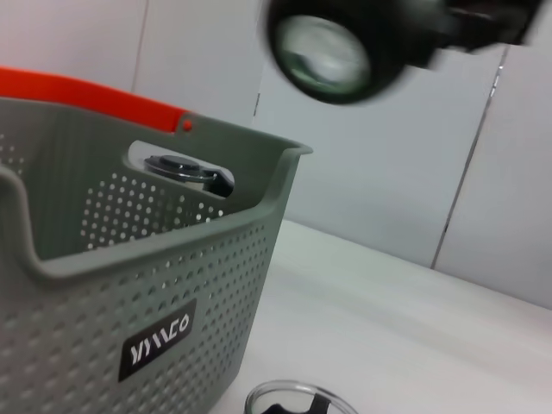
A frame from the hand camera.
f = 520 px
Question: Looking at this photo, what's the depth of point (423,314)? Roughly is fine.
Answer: roughly 0.65 metres

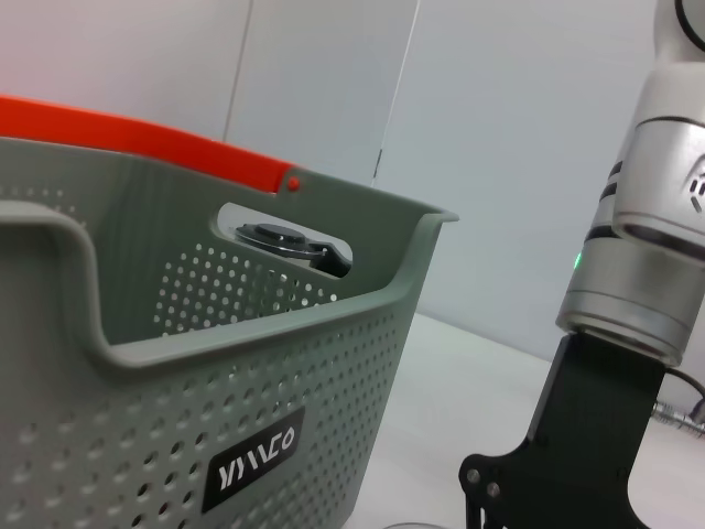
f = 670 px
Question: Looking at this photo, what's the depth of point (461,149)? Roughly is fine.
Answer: roughly 0.91 metres

